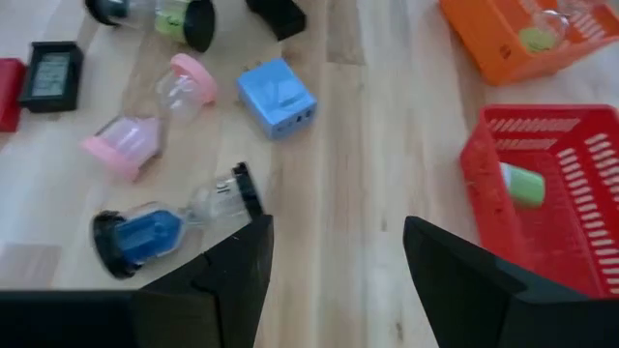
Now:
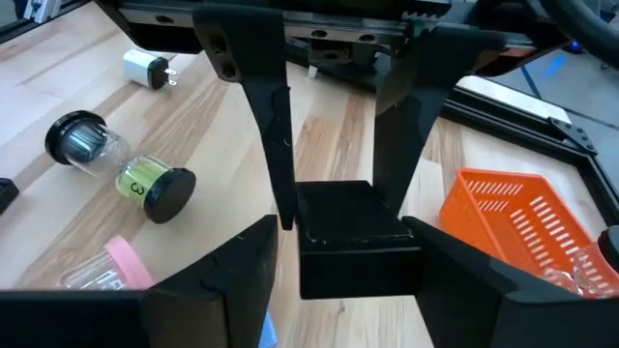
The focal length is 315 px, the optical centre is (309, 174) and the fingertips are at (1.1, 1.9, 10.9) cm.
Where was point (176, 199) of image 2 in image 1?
[204, 29]
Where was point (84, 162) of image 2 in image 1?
[122, 17]
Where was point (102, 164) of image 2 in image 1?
[137, 14]
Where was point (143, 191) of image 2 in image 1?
[179, 22]
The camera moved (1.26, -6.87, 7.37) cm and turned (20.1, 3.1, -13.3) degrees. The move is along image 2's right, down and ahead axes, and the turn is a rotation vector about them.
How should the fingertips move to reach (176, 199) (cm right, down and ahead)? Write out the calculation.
Match in image 1: (204, 29)
Lens distortion: small
Corrected for the turn = (204, 29) rotated by (-20.1, -3.1, 13.3) degrees = (218, 127)
Shift in y = 127 - 199 = -72 px
Pixels from centre = 127 - 174 = -47 px
Depth = (focal length * move down - pixels from centre * move ahead) / shift = (315 * (-6.87) - (-47) * 7.37) / (-72) = (-2164.05 - (-346.39)) / (-72) = -1817.66 / (-72) = 25.2 cm
Right of the camera = (x - centre x) * depth / focal length = (176 - 309) * 25.2 / 315 = -10.6 cm
Down from the camera = (y - centre y) * depth / focal length = (199 - 174) * 25.2 / 315 = 2.0 cm
Offset = (right, down, depth) - fingertips = (-10.6, 2.0, 25.2) - (1.1, 1.9, 10.9) = (-11.7, 0.1, 14.3) cm
Between the fingers? no
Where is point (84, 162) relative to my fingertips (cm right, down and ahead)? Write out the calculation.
Match in image 1: (122, 17)
Lens distortion: small
Corrected for the turn = (122, 17) rotated by (-20.1, -3.1, 13.3) degrees = (149, 100)
Shift in x = 149 - 84 = 65 px
Pixels from centre = 149 - 309 = -160 px
Depth = (focal length * move right - pixels from centre * move ahead) / shift = (315 * 1.26 - (-160) * 7.37) / 65 = (396.9 - (-1179.2)) / 65 = 1576.1 / 65 = 24.2 cm
Right of the camera ~ -17.5 cm
Down from the camera ~ -0.9 cm
Offset = (right, down, depth) - fingertips = (-17.5, -0.9, 24.2) - (1.1, 1.9, 10.9) = (-18.6, -2.8, 13.3) cm
Between the fingers? no
